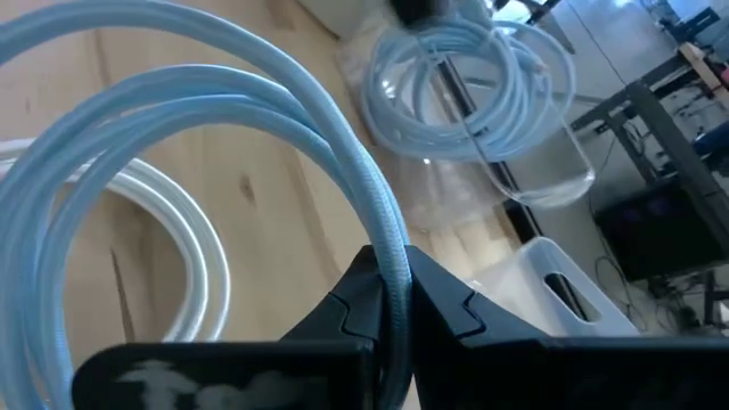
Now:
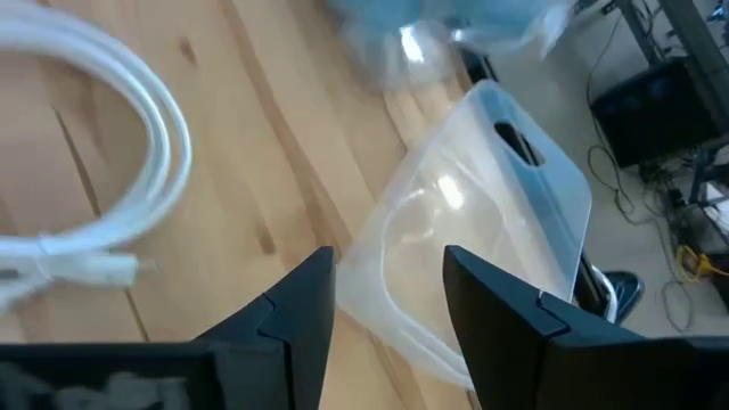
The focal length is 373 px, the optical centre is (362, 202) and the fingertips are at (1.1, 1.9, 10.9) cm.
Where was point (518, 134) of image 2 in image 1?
[569, 287]
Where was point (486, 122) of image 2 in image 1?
[534, 276]
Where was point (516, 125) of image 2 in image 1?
[567, 279]
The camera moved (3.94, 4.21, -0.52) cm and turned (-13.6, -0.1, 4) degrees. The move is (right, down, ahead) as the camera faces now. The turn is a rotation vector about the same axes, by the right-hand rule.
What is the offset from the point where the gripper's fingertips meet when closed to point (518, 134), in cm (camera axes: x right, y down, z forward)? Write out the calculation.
Match in image 1: (569, 287)
Lens distortion: small
Without the rotation = (569, 287) rotated by (13.6, 0.1, -4) degrees = (568, 183)
Disparity in x = 568 - 518 = 50 px
Pixels from centre = 568 - 362 = 206 px
Depth = (focal length * move right - pixels from centre * move ahead) / disparity = (373 * 3.94 - 206 * (-0.52)) / 50 = (1469.62 - (-107.12)) / 50 = 1576.74 / 50 = 31.5 cm
Right of the camera ~ 13.4 cm
Down from the camera ~ -5.8 cm
Offset = (right, down, depth) - fingertips = (13.4, -5.8, 31.5) - (1.1, 1.9, 10.9) = (12.3, -7.7, 20.6) cm
Between the fingers? no
